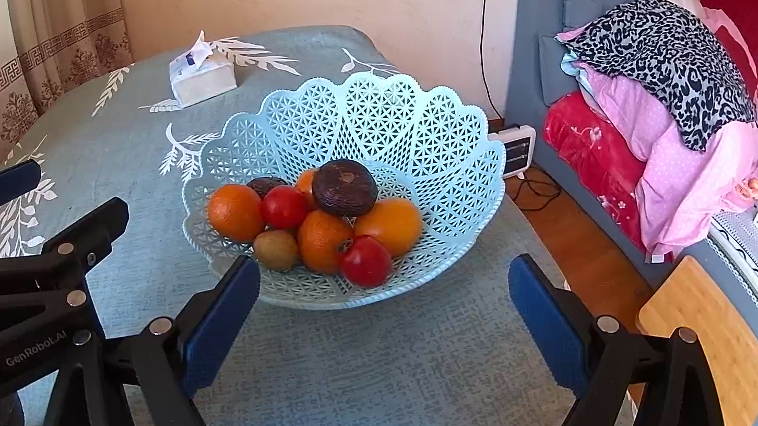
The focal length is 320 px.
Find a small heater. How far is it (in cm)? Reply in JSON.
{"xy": [517, 143], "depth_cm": 128.6}
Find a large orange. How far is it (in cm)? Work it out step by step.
Pixel: (389, 225)
Edges: (370, 211), (418, 239)
Size in pixels = sqrt((418 - 370)^2 + (239 - 211)^2) = 56 px
Physical size: about 3.4 cm
Depth = focal length * physical size / size in pixels = 320 * 3.4 / 56 = 19.4 cm
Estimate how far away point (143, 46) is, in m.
0.937
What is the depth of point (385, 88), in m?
0.279
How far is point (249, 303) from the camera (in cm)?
9.6
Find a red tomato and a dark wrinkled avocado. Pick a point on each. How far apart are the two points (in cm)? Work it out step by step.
Red tomato: at (284, 205), depth: about 18.3 cm
Dark wrinkled avocado: at (343, 187), depth: about 18.1 cm
Offset in the image plane: about 3.8 cm
Depth offset = 18.3 - 18.1 = 0.2 cm
Straight-line distance = sqrt(offset in the image plane^2 + depth offset^2) = sqrt(3.8^2 + 0.2^2) = 3.8 cm
